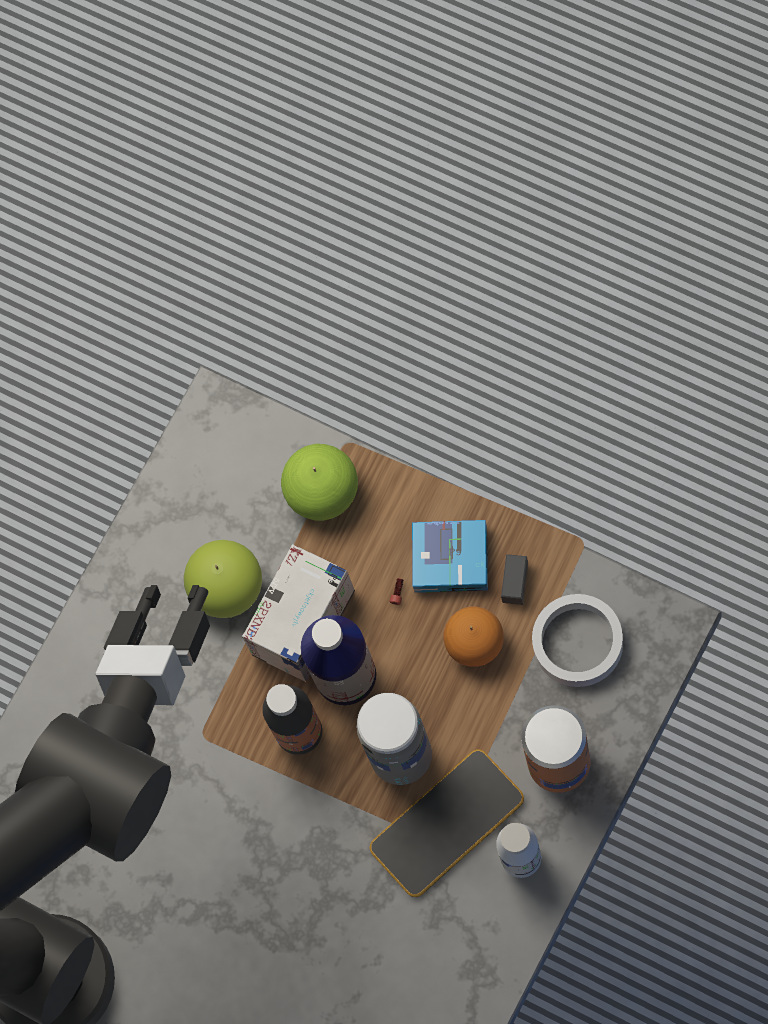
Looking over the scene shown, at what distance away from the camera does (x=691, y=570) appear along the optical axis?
13.798 feet

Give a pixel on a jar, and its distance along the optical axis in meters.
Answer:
(394, 738), 3.123 meters

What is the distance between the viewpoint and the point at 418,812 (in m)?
3.244

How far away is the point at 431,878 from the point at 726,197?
4.848 ft

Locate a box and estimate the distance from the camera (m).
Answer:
[296,609], 3.249 m

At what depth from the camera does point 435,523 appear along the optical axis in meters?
3.320

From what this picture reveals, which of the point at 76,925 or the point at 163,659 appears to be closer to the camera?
the point at 163,659

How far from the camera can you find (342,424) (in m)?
4.321

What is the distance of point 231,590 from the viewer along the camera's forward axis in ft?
10.741

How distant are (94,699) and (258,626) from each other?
8.37 inches

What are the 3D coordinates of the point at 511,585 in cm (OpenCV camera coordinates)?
(13.6, 7.8, 329.0)

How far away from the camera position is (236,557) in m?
3.283

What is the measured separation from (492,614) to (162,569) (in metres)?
0.372

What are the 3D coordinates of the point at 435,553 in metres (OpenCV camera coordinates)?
(0.055, 0.045, 3.310)

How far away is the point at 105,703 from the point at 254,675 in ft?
1.583

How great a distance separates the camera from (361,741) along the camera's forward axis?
3.145m

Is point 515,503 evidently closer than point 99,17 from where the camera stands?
Yes

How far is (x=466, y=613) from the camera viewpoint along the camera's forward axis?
3257mm
